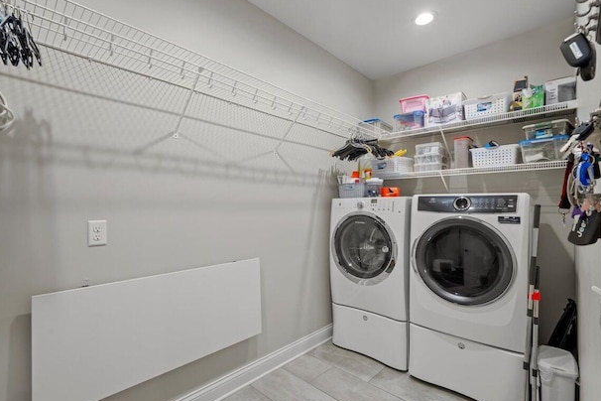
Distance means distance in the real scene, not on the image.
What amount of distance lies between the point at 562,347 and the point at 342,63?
2827mm

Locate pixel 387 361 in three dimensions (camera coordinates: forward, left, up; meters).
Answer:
(2.20, -0.65, -1.22)

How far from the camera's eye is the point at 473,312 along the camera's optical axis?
5.96 ft

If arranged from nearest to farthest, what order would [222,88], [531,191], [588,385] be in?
[588,385] → [222,88] → [531,191]

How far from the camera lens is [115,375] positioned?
137cm

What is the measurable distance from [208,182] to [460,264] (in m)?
1.75

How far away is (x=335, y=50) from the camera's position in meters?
2.74

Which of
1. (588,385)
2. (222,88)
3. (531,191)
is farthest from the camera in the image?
(531,191)

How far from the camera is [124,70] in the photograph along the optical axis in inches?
56.8

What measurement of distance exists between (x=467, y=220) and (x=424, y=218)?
0.26 metres

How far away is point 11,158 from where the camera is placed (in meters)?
1.18

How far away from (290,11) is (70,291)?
7.37ft

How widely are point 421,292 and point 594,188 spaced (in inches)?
51.9

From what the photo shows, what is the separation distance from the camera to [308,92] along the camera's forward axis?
101 inches

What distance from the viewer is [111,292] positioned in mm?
1362

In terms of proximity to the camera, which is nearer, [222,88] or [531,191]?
[222,88]

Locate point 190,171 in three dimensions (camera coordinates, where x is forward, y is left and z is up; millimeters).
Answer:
(1741, 660, 175)

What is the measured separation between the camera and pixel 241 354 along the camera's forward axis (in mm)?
1976

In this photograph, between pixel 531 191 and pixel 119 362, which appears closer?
pixel 119 362

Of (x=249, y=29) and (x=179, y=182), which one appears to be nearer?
(x=179, y=182)

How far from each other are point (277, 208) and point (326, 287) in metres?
0.96

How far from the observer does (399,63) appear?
2970 millimetres

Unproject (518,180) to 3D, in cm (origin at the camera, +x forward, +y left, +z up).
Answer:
(237, -174, 16)
